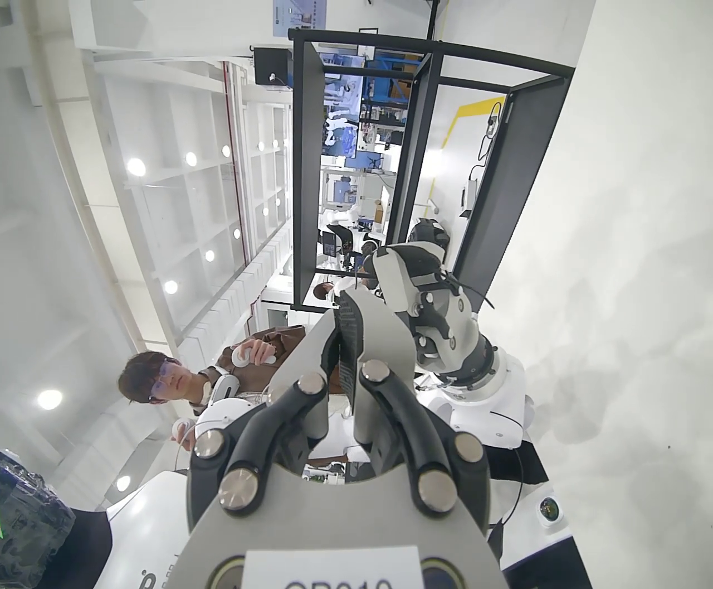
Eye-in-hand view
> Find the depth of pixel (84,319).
247.9 centimeters
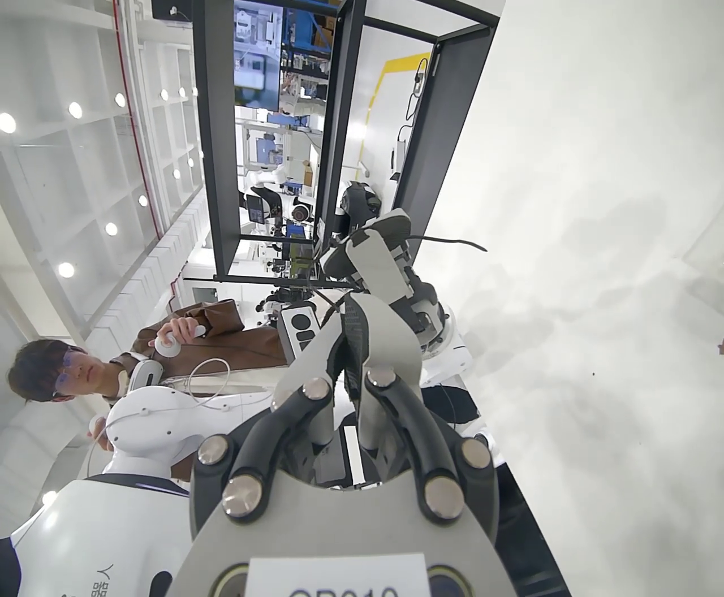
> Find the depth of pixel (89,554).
23.6 centimeters
